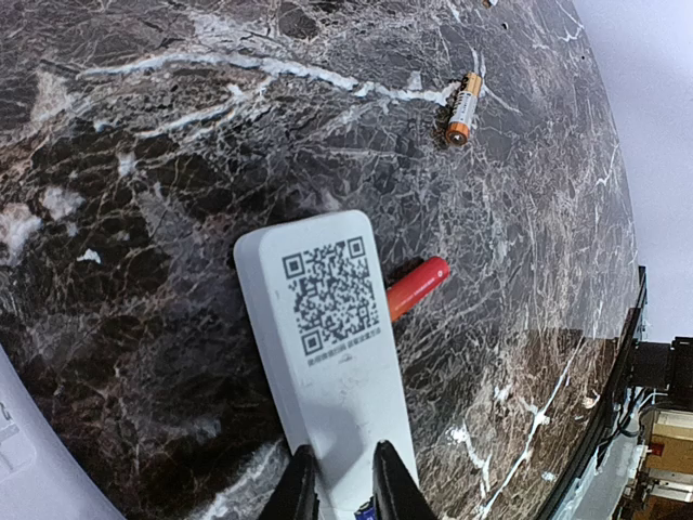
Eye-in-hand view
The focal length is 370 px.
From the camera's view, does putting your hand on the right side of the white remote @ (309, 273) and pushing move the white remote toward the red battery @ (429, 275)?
no
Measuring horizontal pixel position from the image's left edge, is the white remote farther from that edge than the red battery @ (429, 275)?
no
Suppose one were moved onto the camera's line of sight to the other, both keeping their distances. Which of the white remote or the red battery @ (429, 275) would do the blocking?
the white remote
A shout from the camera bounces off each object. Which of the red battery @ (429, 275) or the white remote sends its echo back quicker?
the white remote
